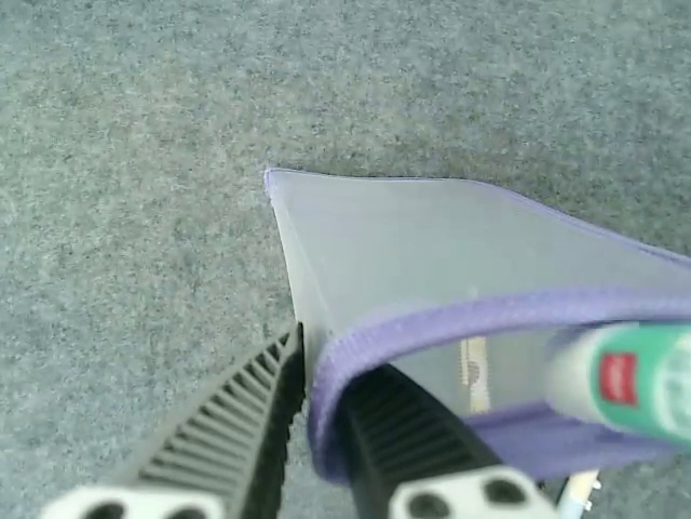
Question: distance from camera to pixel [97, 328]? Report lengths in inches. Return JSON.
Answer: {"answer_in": 11.1}

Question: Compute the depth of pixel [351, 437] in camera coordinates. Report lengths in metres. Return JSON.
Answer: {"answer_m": 0.096}

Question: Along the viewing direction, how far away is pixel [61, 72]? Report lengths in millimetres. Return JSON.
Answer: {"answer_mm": 306}

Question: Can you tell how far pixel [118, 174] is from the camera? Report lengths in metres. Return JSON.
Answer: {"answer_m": 0.297}

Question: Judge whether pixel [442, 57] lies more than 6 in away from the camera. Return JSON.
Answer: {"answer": true}

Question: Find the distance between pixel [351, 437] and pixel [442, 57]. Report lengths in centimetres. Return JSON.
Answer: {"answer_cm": 28.5}

